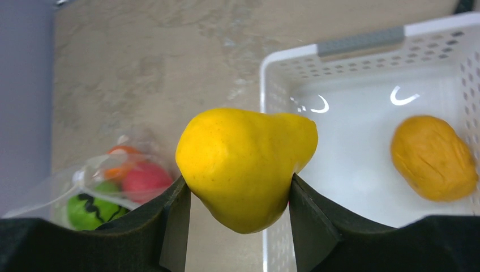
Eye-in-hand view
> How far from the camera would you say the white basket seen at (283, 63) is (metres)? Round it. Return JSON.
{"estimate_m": 0.28}
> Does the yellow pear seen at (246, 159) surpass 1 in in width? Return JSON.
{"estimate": true}
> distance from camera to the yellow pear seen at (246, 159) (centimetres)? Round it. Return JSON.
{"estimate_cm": 11}
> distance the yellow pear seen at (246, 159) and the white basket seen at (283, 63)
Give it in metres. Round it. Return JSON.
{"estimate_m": 0.20}
